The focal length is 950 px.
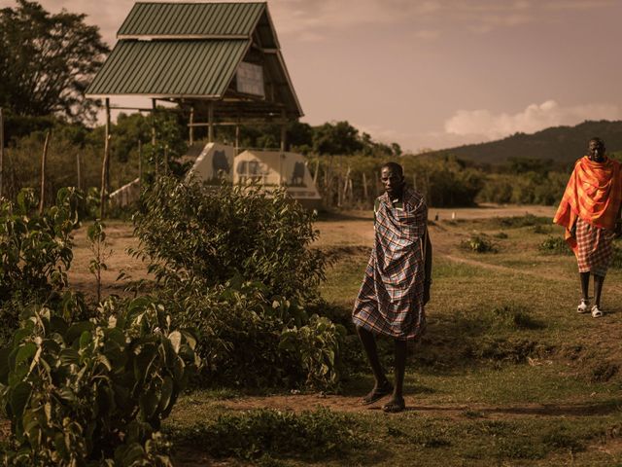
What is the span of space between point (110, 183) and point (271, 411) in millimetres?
17261

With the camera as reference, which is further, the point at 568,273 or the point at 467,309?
the point at 568,273

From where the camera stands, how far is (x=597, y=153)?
395 inches

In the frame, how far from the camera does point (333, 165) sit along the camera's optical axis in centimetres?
2939

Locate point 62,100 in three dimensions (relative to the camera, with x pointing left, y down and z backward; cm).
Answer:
(1225, -654, -4675)

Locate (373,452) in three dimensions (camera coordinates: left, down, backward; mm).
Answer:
(-369, 1291, -5586)

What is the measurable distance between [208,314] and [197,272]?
1289 millimetres

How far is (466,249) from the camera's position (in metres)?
16.9

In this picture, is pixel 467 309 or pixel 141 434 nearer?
pixel 141 434

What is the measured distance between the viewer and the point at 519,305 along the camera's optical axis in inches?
410

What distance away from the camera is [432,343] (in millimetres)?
9258

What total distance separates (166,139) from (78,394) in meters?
16.4

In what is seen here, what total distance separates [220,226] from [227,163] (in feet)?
41.3

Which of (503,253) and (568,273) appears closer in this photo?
(568,273)

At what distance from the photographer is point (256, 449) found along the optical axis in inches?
217

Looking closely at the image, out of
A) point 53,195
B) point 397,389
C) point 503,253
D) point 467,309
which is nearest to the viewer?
point 397,389

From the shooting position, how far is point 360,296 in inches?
273

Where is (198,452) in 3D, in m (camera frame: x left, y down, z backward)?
(0.66, 1.28, -5.54)

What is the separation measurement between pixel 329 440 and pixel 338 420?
390 millimetres

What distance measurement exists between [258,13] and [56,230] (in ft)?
49.4

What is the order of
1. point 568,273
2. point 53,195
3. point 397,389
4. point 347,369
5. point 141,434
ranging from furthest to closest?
point 53,195 → point 568,273 → point 347,369 → point 397,389 → point 141,434

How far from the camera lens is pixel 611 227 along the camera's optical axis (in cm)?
1017

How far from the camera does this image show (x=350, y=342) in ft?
29.2
